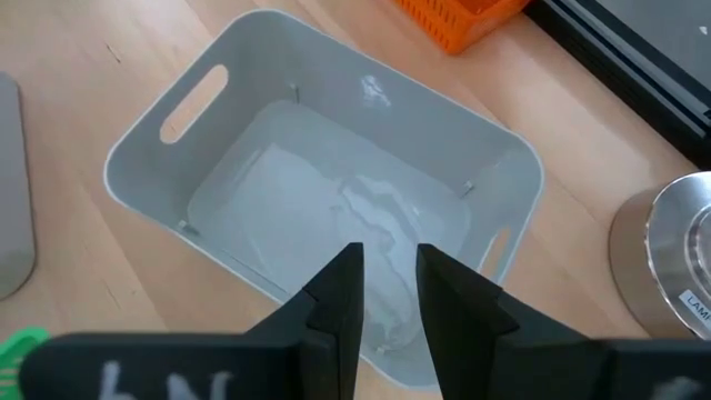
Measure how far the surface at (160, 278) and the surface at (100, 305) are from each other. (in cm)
Roughly 3.9 centimetres in a straight line.
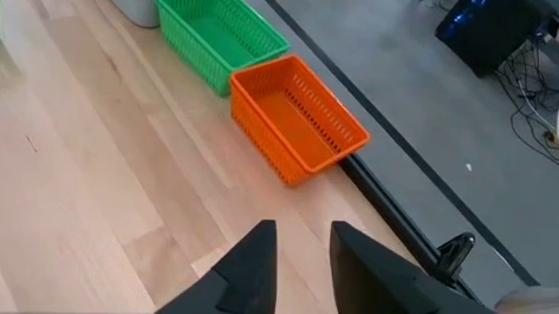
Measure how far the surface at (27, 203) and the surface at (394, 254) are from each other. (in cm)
Roughly 37.1 centimetres in a straight line.
